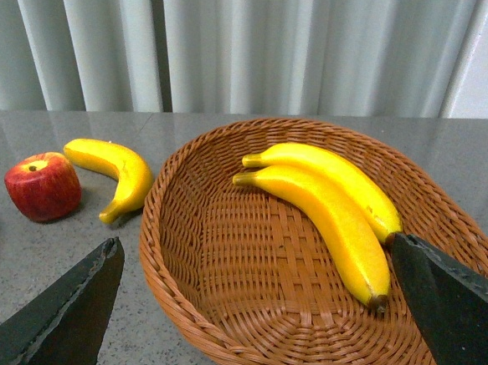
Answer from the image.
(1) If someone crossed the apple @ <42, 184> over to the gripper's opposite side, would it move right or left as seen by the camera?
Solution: Right.
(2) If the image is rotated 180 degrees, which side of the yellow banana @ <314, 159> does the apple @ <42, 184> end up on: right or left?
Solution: Right.
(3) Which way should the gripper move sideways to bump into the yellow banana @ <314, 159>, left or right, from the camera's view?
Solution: Right.
